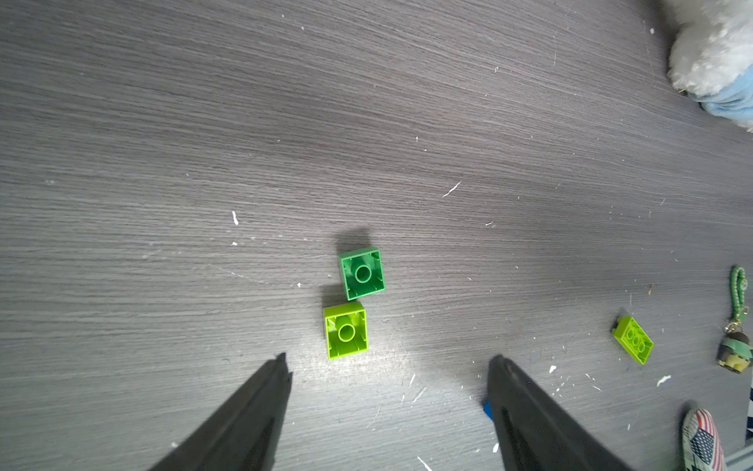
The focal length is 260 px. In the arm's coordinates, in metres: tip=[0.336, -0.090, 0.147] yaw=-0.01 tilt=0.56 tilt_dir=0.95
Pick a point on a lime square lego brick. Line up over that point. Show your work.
Lime square lego brick: at (346, 316)
Spot straight below the gripper: (329, 288)
Offset right in the image ≈ 0.012 m
Offset up in the image ≈ -0.020 m
Image right, in the arm's axes = (cos(yaw), sin(yaw)) = (cos(-0.01), sin(-0.01)) = (1.000, -0.010)
Image up, in the arm's axes = (-sin(yaw), cos(yaw)) = (0.010, 1.000)
Move = offset right × image right + offset up × image up = 0.012 × (1.000, -0.010) + (-0.020) × (0.010, 1.000) = (0.012, -0.020) m
Target = tip + move = (0.336, -0.090) + (0.012, -0.020) = (0.348, -0.110) m
Length of the move = √(0.012² + (-0.020)²) = 0.023 m
Lined up before the move (within 0.02 m)? 0.023 ≥ 0.02, so no
